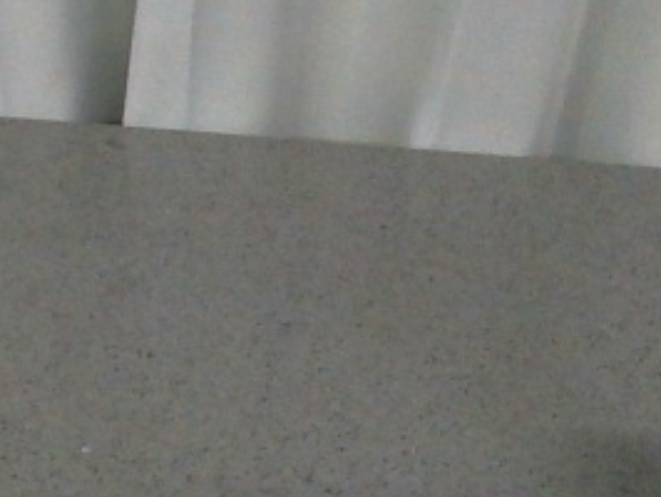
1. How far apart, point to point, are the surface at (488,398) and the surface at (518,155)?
roughly 25.1 centimetres
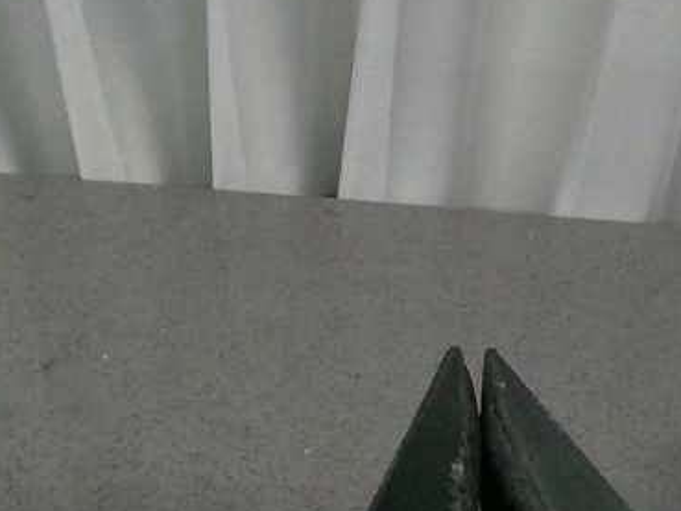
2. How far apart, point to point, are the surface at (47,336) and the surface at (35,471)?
roughly 12.7 centimetres
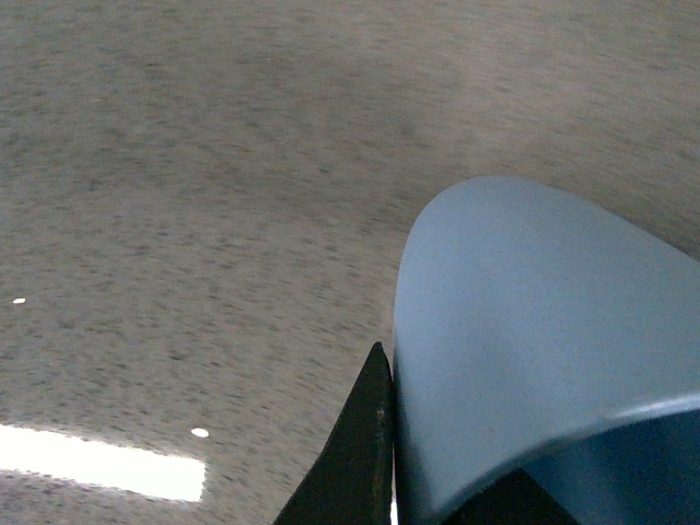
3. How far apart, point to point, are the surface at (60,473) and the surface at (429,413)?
roughly 23.5 centimetres
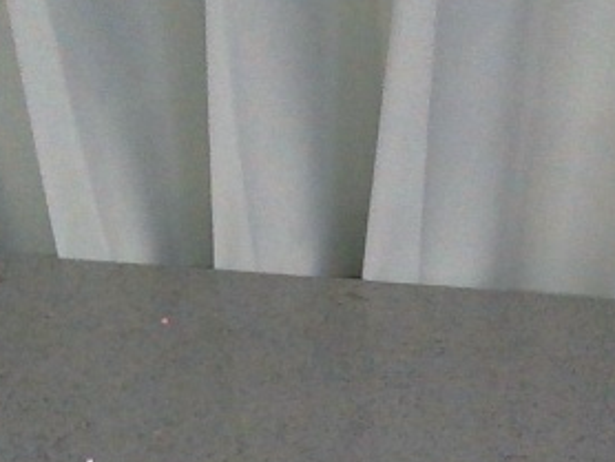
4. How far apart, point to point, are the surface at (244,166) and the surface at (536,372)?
roughly 26.4 centimetres
